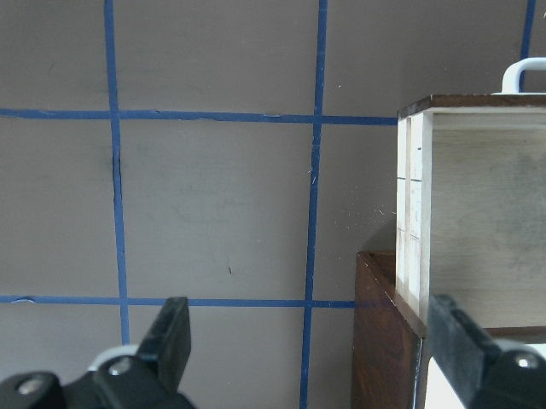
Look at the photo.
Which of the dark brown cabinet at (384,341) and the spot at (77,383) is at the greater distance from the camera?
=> dark brown cabinet at (384,341)
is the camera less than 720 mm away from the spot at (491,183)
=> yes
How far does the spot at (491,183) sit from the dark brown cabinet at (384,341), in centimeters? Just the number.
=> 18.2
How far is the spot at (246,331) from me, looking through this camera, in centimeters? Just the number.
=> 52.4
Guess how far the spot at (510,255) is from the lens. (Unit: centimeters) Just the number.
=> 38.3
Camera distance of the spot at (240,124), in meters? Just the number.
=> 0.473
